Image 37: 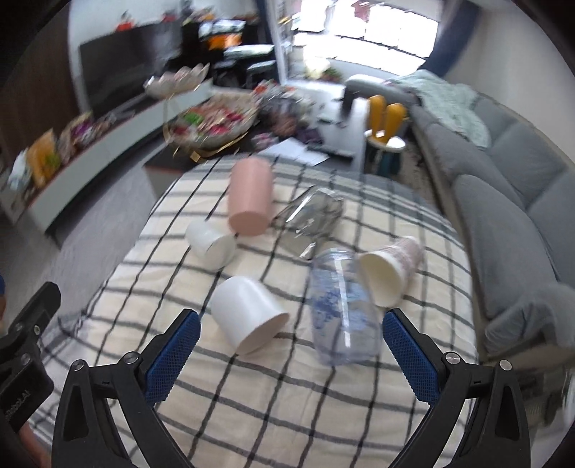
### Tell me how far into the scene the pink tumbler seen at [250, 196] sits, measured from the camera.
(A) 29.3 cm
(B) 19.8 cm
A

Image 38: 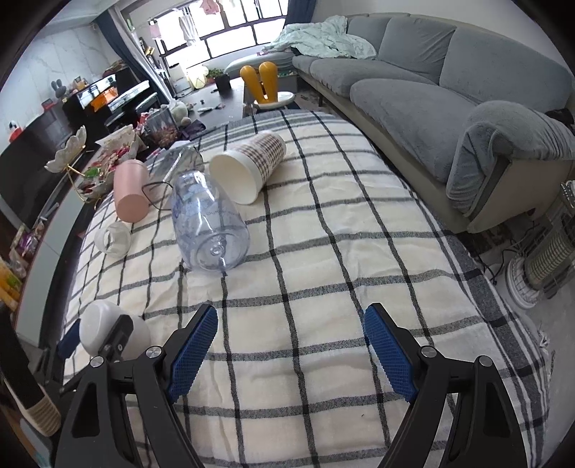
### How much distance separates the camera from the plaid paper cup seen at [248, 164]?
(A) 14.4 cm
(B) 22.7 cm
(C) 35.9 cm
B

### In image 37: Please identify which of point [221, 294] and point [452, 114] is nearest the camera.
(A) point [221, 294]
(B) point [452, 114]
A

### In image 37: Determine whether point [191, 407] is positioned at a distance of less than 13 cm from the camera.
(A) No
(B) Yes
A

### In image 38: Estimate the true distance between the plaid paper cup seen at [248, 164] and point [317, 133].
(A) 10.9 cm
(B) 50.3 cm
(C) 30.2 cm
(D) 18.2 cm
D

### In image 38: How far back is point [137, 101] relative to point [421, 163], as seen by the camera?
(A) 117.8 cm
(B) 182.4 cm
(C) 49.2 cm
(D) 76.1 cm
A

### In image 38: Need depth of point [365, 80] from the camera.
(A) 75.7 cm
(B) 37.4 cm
A

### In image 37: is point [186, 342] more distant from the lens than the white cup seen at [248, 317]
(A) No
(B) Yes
A

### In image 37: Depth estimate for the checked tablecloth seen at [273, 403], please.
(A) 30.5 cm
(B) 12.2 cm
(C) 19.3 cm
C

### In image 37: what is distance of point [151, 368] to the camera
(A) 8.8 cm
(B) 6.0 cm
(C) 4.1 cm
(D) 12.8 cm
B

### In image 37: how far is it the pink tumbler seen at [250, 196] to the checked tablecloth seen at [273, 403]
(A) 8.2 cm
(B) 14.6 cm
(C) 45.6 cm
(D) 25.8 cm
D

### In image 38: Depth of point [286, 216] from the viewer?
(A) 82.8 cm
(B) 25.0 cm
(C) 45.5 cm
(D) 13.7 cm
B

